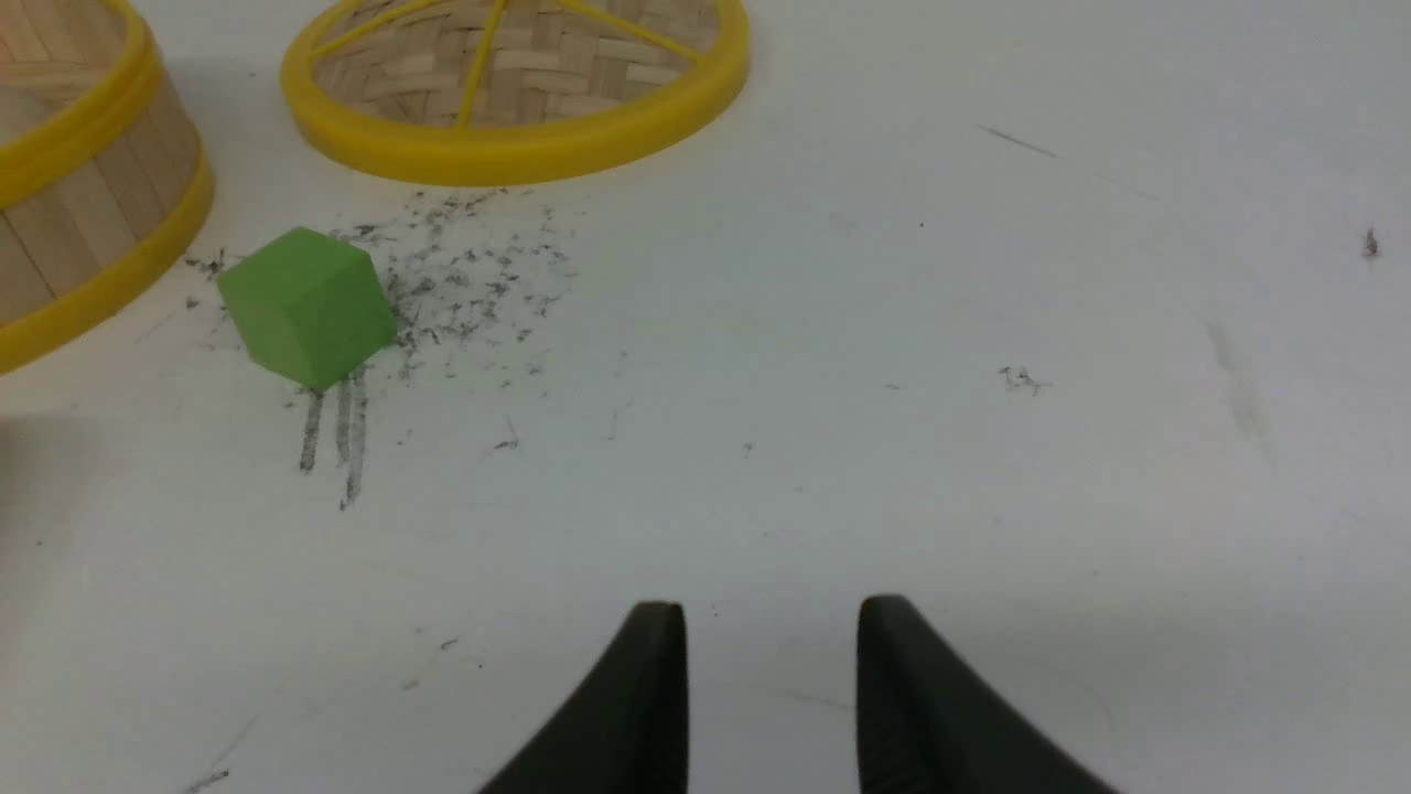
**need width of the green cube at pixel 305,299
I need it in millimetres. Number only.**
49

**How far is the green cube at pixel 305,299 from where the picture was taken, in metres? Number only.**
0.311

